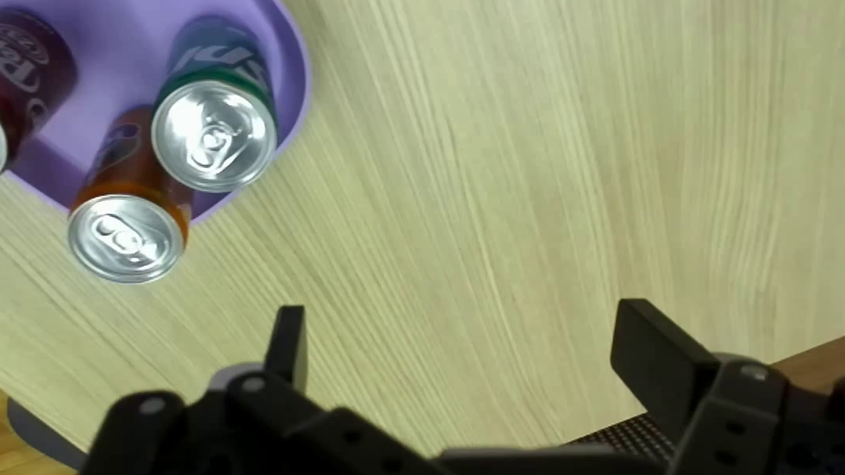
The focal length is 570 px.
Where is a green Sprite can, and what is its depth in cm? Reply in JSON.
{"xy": [213, 119], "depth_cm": 25.2}
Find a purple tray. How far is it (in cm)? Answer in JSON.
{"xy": [119, 21], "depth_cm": 32.1}
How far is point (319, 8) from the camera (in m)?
0.33
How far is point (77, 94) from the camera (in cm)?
34.2
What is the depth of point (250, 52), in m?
0.29
